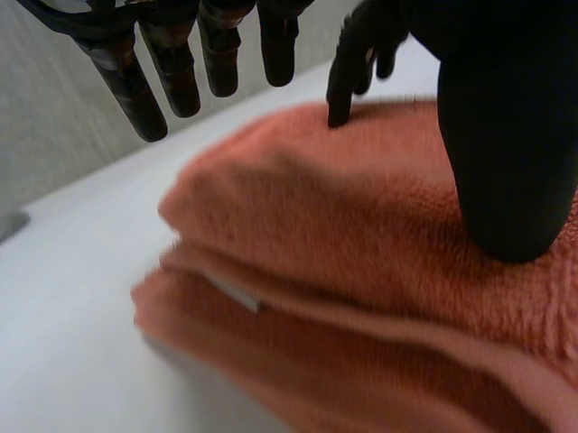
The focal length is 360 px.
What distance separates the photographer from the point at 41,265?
0.31m

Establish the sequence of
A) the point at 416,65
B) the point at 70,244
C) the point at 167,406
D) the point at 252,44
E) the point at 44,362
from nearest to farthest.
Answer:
the point at 167,406, the point at 44,362, the point at 70,244, the point at 416,65, the point at 252,44

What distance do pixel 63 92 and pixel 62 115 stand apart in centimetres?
3.5

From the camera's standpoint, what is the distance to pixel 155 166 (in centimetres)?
48.6

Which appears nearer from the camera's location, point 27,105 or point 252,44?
point 27,105

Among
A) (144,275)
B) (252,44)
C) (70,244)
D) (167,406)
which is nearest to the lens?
(167,406)

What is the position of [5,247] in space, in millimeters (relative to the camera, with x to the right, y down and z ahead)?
(-313, 31, 387)

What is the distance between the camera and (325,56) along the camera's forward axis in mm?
824

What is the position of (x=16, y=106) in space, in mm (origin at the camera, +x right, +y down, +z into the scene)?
(-396, -164, 510)

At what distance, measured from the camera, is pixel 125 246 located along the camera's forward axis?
0.29 m

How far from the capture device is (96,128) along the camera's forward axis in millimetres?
577

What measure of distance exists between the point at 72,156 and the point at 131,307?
456mm

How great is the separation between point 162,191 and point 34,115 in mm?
311

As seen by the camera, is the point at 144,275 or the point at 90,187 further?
the point at 90,187

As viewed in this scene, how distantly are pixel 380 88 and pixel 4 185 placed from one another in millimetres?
557

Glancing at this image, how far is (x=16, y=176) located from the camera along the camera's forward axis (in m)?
0.53

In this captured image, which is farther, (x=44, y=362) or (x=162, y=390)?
(x=44, y=362)

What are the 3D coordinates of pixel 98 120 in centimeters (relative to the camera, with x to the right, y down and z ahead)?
(-31.3, -16.3, 57.7)

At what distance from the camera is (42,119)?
53.2 centimetres

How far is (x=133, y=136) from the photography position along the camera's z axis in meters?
0.61

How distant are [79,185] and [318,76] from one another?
1.547 feet

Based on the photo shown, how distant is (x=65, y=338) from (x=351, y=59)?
0.23m

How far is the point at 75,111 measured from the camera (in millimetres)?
554
